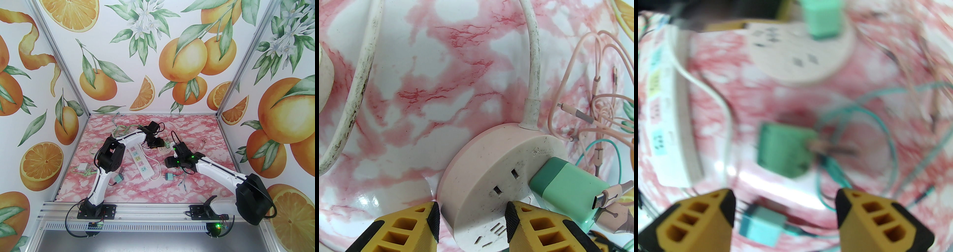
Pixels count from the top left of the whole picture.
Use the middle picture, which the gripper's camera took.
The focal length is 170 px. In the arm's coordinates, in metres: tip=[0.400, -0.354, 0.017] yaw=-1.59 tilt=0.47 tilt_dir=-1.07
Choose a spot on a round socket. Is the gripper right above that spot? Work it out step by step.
Round socket: pixel (491, 172)
Spot straight below the gripper: (463, 203)
Gap right in the picture ~ 0.007 m
Gap up in the picture ~ 0.027 m
Picture right, in the arm's axes = (cos(yaw), sin(yaw)) = (cos(-1.59), sin(-1.59)) = (-0.019, -1.000)
Picture up, in the arm's axes = (-sin(yaw), cos(yaw)) = (1.000, -0.019)
Move = gap right * picture right + gap up * picture up = 0.007 * (-0.019, -1.000) + 0.027 * (1.000, -0.019) = (0.027, -0.008) m
New position = tip + move = (0.400, -0.354) + (0.027, -0.008) = (0.427, -0.362) m
Distance to move = sqrt(0.027**2 + (-0.008)**2) = 0.028 m
Lined up (within 0.02 m)? 0.028 >= 0.02, so no
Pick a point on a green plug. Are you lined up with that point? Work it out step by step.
Green plug: pixel (567, 189)
Spot straight below the gripper: (463, 203)
Gap right in the picture ~ 0.041 m
Gap up in the picture ~ 0.018 m
Picture right, in the arm's axes = (cos(yaw), sin(yaw)) = (cos(-1.59), sin(-1.59)) = (-0.019, -1.000)
Picture up, in the arm's axes = (-sin(yaw), cos(yaw)) = (1.000, -0.019)
Move = gap right * picture right + gap up * picture up = 0.041 * (-0.019, -1.000) + 0.018 * (1.000, -0.019) = (0.017, -0.041) m
New position = tip + move = (0.400, -0.354) + (0.017, -0.041) = (0.417, -0.395) m
Distance to move = sqrt(0.017**2 + (-0.041)**2) = 0.044 m
Lined up (within 0.02 m)? 0.044 >= 0.02, so no
